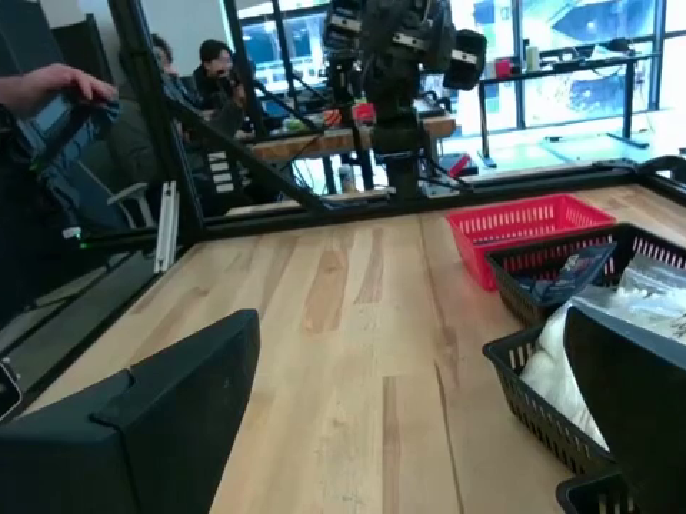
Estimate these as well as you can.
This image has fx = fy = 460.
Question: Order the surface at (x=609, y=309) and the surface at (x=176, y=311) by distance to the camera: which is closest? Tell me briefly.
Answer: The surface at (x=609, y=309), it seems.

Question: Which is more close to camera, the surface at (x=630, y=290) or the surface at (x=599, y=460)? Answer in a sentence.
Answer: It looks like the surface at (x=599, y=460) is nearer.

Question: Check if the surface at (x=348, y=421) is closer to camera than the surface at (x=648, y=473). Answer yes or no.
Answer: no

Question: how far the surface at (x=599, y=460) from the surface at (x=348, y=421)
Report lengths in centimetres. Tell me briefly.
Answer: Roughly 17.4 cm in a straight line.

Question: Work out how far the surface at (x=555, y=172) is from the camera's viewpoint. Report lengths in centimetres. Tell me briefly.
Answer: 77.4 cm, roughly.

